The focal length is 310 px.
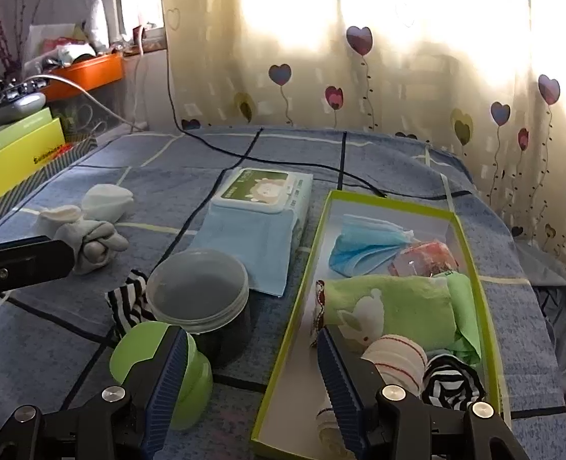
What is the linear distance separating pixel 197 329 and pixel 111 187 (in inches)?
10.84

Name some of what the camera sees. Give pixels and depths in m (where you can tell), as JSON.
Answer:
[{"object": "black cable", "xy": [302, 164]}, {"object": "rolled white-and-red sock", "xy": [396, 355], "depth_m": 0.167}, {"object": "striped sock", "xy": [453, 384], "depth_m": 0.166}, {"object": "green rabbit towel", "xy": [394, 303], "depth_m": 0.216}, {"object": "green-rimmed shallow box", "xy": [464, 254], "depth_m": 0.278}]

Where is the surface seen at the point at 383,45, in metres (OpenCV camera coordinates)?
(0.205, -0.362, 0.516)

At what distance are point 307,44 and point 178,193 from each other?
40.1cm

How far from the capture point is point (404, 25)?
0.48 metres

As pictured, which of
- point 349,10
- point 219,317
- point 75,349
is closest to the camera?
point 219,317

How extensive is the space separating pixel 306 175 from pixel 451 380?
0.25m

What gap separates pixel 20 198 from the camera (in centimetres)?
43.0

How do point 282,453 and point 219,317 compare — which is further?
point 219,317

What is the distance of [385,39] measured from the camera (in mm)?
509

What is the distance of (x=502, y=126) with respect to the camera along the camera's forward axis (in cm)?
48.1

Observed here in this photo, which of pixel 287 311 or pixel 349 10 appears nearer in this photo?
pixel 287 311

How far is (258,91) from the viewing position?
0.61 meters

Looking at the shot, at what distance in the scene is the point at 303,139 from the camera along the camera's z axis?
0.57 meters

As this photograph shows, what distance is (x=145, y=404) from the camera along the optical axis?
0.07 m

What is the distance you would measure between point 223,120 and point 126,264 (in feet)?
1.52

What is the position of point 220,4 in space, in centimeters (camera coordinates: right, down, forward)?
(-10.9, -45.0, 49.6)

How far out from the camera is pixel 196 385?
0.16 meters
